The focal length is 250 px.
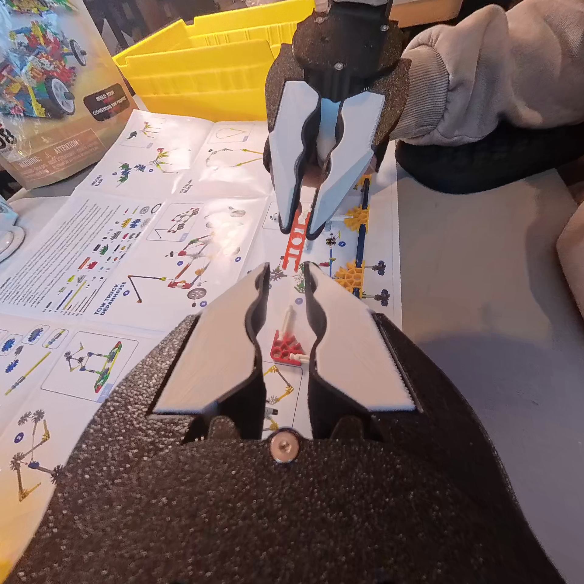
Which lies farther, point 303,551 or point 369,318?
point 369,318

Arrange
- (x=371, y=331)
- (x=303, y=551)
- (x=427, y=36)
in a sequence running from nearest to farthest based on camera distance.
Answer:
(x=303, y=551)
(x=371, y=331)
(x=427, y=36)

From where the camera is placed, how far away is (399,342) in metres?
0.084

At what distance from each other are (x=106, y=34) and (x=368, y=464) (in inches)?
140.07

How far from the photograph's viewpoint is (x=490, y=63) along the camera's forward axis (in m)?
0.207

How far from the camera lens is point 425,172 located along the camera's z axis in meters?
0.262

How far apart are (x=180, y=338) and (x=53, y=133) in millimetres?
510

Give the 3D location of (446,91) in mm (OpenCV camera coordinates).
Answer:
(137, -178, 218)

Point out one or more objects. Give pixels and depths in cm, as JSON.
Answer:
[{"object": "instruction sheet", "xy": [126, 221], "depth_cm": 31.9}, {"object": "red connector", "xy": [286, 349], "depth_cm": 18.9}, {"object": "printed box", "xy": [47, 95], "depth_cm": 35.6}, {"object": "yellow bin", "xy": [202, 69], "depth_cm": 36.1}, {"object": "yellow-and-blue assembly", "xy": [361, 246], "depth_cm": 22.7}]

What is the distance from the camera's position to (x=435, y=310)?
188 mm

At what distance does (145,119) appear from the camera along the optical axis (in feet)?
1.367

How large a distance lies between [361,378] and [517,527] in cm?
3.8

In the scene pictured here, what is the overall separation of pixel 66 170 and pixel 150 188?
185 millimetres

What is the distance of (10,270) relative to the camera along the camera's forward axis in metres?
0.292

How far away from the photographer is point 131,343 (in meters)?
0.214

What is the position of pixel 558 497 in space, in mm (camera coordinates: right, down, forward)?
(134, 103, 123)

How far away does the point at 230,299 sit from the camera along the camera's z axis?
0.340ft

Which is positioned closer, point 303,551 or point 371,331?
point 303,551
